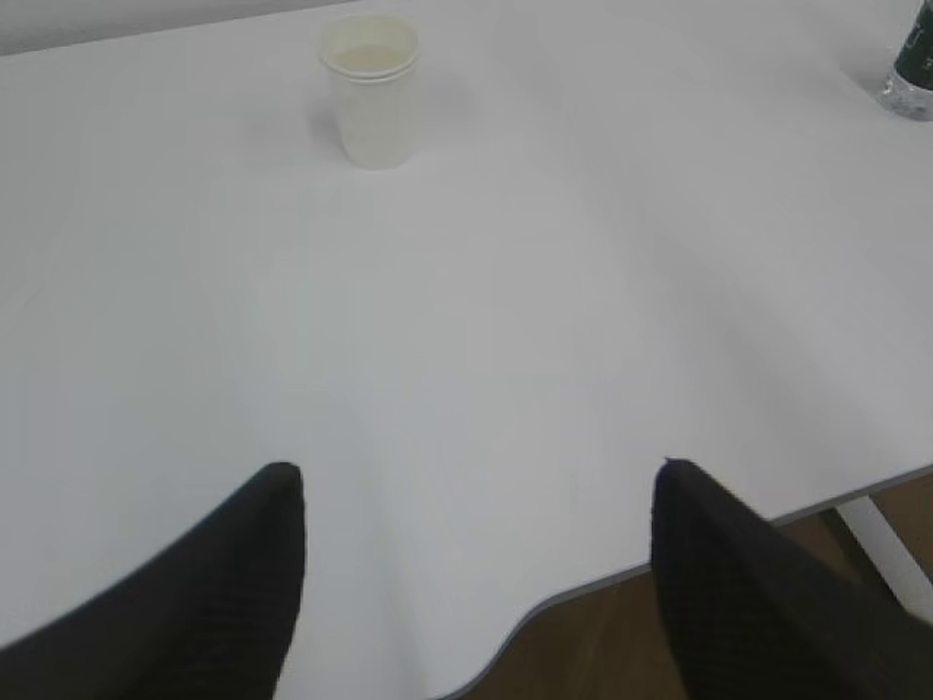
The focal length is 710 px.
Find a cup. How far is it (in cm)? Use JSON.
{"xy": [368, 51], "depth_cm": 49.4}
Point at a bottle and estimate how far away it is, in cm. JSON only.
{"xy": [906, 95], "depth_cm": 56.1}
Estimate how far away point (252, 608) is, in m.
0.096
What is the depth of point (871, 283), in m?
0.460
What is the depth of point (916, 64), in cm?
54.5
